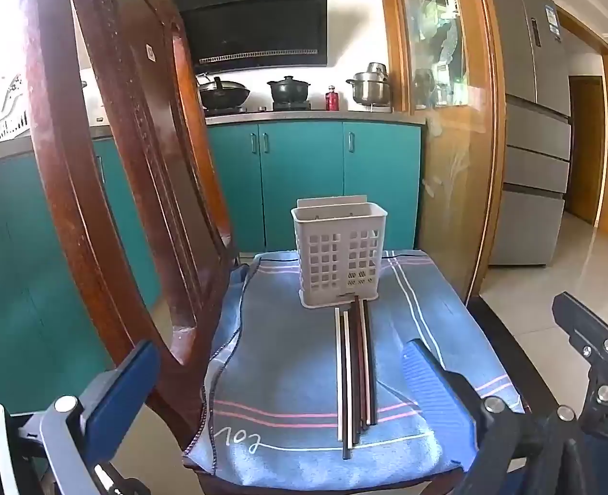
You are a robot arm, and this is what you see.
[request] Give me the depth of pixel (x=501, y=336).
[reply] 100.1cm
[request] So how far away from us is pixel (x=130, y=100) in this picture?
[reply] 22.7cm
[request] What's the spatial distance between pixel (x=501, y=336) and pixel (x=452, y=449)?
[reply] 126.3cm
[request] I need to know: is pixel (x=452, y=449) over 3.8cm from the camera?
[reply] yes
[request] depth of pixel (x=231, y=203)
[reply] 153.5cm
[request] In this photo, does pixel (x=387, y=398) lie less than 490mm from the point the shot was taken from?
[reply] yes
